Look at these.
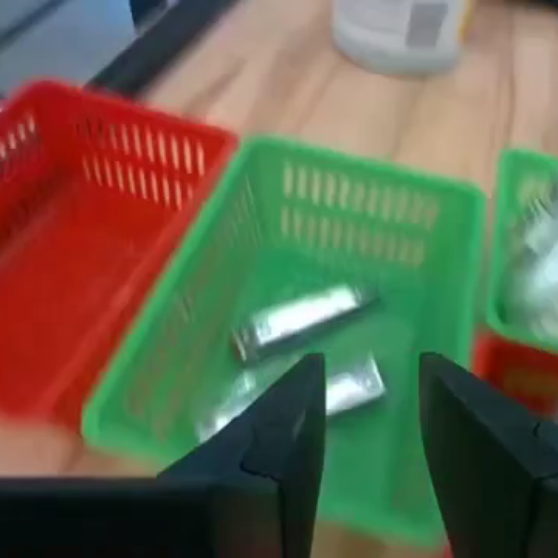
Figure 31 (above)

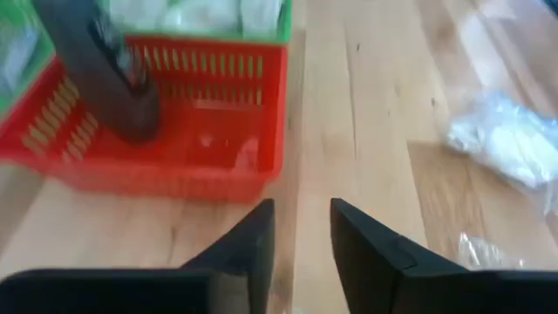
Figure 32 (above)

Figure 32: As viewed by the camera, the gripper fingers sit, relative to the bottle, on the right.
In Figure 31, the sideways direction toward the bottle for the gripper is right.
